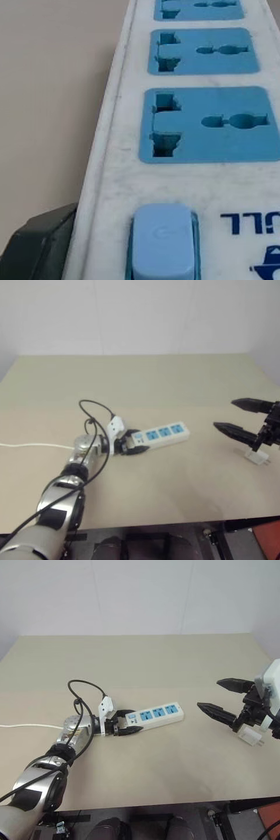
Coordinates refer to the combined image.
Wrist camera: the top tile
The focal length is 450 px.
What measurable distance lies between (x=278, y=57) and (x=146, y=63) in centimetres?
4.1

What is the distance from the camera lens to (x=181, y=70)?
134mm

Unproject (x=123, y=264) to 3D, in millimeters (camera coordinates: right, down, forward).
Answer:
(-3, 22, 76)

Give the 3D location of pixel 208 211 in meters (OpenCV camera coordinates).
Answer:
(0.013, 0.014, 0.085)

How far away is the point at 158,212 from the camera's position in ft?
0.27

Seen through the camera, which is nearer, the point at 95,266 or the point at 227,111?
the point at 95,266

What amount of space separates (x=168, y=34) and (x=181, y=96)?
0.143 feet

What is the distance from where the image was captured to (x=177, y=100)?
0.392 ft

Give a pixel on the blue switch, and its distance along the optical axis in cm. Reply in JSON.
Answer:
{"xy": [164, 246], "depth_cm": 7.5}

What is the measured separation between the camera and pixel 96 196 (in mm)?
92

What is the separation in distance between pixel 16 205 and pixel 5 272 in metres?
0.07

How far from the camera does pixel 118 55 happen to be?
146 millimetres

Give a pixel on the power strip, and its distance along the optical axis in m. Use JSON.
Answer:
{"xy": [215, 186], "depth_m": 0.091}

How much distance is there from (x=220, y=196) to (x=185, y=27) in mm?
88

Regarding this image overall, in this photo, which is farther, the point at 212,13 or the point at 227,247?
the point at 212,13

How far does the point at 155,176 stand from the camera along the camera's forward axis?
0.10m

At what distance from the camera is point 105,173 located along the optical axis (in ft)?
0.32

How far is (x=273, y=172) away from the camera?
3.66 inches
